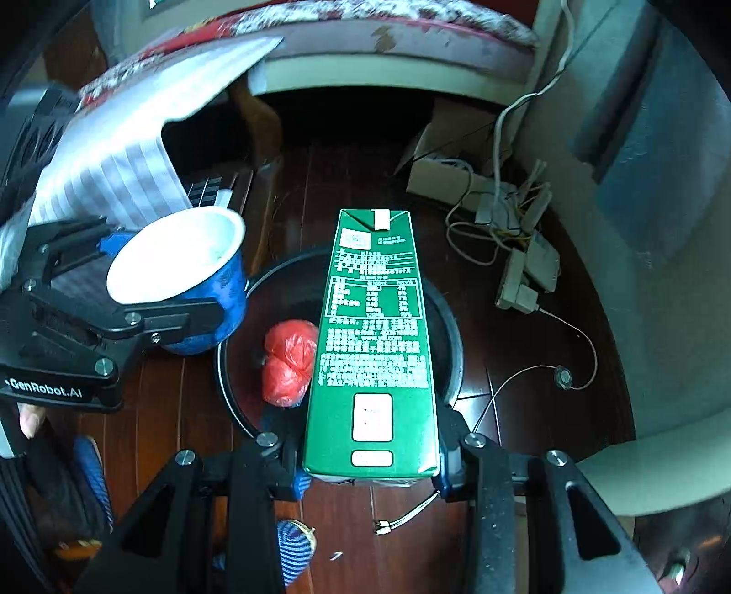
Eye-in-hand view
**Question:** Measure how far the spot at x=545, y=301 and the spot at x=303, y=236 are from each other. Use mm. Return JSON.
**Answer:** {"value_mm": 595}

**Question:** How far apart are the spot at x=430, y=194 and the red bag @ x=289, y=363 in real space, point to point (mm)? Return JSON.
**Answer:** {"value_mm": 575}

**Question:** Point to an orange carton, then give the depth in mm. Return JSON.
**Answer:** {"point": null, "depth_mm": null}

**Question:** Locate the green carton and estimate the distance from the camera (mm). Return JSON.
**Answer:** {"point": [373, 338], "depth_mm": 93}

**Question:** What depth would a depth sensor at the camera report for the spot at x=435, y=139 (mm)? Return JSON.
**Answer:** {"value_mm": 750}

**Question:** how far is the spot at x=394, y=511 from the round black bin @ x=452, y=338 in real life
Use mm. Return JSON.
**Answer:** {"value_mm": 327}

